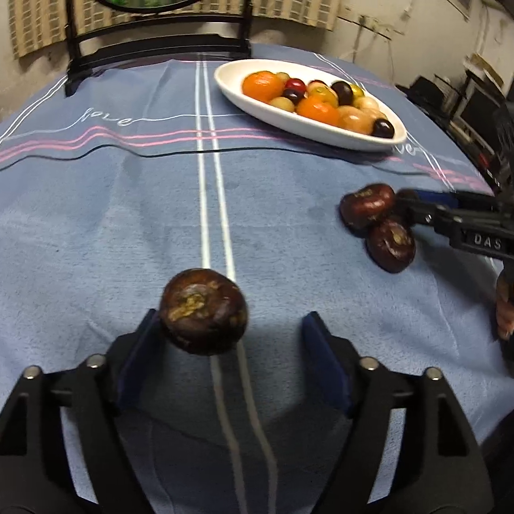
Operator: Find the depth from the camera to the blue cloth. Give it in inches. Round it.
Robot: 5 in.
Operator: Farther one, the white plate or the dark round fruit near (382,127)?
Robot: The white plate.
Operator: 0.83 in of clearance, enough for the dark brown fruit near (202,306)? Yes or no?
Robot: No.
